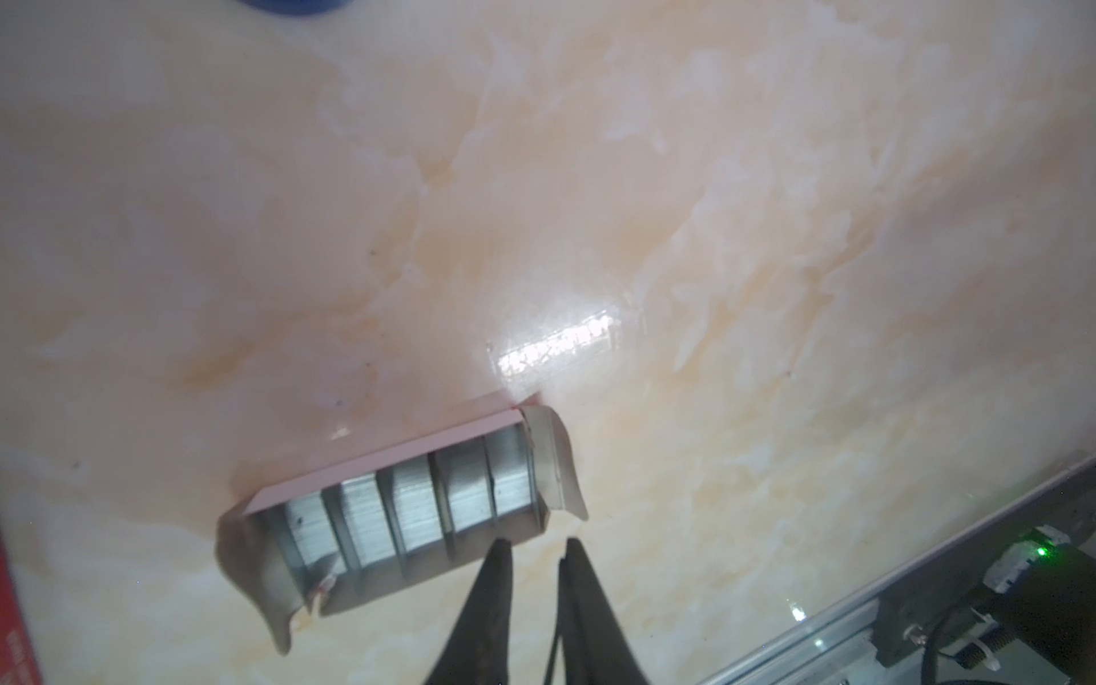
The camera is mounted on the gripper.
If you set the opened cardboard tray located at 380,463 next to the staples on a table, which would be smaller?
staples
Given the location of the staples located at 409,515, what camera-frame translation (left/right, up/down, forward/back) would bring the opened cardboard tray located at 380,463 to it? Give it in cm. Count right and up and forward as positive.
0.5, -1.6, 0.8
